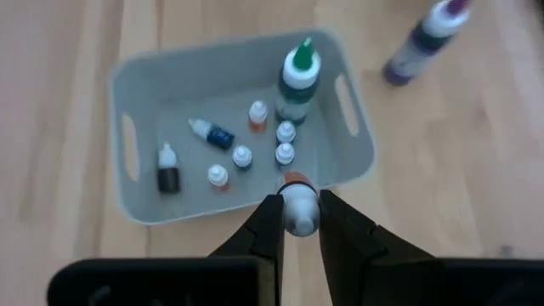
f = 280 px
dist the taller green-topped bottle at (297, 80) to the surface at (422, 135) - 181 mm
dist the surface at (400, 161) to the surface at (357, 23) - 183 mm
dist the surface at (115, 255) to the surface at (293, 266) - 167 mm
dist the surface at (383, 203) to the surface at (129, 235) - 253 mm
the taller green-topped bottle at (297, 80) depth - 215 mm
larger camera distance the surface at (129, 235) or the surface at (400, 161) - The surface at (400, 161)
